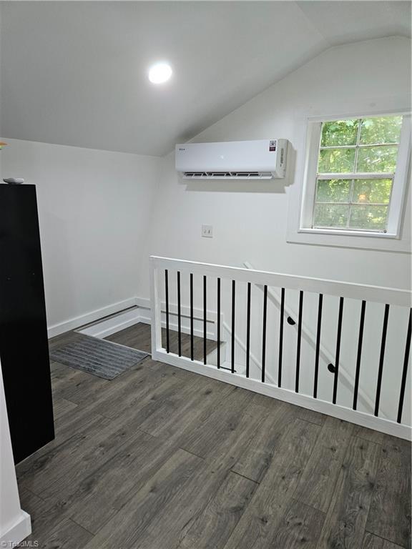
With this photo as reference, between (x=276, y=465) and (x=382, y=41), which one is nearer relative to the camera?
(x=276, y=465)

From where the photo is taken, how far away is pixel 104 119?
2664 mm

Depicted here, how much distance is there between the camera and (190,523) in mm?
1579

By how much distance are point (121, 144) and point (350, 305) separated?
2331 mm

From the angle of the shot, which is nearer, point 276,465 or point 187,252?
point 276,465

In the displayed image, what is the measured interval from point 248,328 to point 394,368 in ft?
4.56

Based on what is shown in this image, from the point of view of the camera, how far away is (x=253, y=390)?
254 centimetres

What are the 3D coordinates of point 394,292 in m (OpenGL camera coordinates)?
(1.00, -0.10, -1.99)

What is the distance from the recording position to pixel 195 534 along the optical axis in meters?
1.53

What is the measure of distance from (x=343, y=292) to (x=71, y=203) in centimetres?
222

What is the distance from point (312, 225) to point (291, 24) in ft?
5.02

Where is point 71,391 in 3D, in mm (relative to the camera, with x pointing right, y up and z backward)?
(-912, -791, -2549)

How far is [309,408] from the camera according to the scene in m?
2.33

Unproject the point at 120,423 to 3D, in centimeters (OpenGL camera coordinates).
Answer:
(-50, -88, -222)

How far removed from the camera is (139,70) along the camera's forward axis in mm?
2297

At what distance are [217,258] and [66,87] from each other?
1949 mm

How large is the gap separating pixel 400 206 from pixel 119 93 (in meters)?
2.17

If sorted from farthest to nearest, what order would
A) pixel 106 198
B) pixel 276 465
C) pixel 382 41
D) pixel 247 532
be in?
pixel 106 198 → pixel 382 41 → pixel 276 465 → pixel 247 532

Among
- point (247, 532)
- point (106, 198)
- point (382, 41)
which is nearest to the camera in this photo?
point (247, 532)

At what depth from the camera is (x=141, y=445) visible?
2.04m

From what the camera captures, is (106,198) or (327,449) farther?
(106,198)

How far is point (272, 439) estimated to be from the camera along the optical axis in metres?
2.08

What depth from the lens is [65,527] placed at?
61.3 inches
